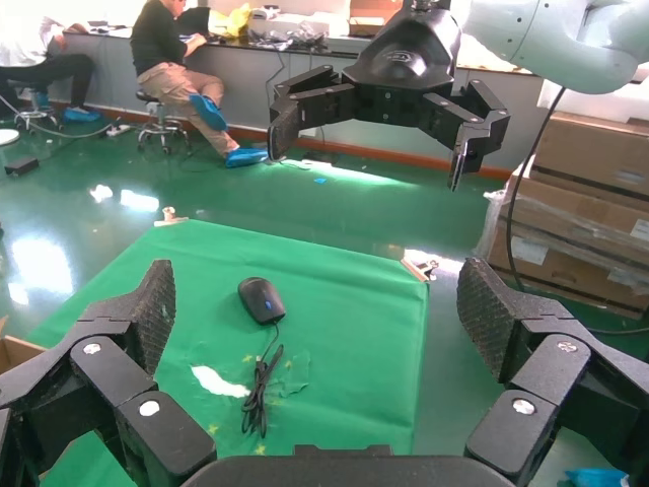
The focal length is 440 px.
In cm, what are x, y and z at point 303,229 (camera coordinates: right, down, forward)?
(-10.6, -6.6, 215.2)

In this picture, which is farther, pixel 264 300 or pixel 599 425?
pixel 264 300

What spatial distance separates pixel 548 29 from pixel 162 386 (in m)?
0.616

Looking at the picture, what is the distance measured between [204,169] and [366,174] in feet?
3.249

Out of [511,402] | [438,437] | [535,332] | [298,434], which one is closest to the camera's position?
[511,402]

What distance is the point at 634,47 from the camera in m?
0.450

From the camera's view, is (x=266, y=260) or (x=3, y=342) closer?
(x=3, y=342)

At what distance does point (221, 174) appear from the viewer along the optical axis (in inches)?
101.98

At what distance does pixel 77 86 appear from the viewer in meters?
2.860

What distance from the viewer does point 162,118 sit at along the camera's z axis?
2729 mm

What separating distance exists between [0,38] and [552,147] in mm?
2983

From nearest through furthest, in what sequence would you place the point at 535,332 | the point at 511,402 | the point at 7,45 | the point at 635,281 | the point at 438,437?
1. the point at 511,402
2. the point at 535,332
3. the point at 438,437
4. the point at 635,281
5. the point at 7,45

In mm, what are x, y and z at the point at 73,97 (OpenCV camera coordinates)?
(-1723, -1000, 2894)

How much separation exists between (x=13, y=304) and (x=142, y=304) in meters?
1.813

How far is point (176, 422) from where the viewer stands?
80 mm

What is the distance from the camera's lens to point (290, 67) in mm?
2660

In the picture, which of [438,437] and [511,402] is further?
[438,437]

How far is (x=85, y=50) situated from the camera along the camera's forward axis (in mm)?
2828

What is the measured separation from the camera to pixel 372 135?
9.401 ft

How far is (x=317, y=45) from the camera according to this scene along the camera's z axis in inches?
102.62

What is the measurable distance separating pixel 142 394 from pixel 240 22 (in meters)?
2.922

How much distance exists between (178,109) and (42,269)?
128.1 centimetres

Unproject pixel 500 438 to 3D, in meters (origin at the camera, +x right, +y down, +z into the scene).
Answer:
(0.031, 0.034, 0.079)
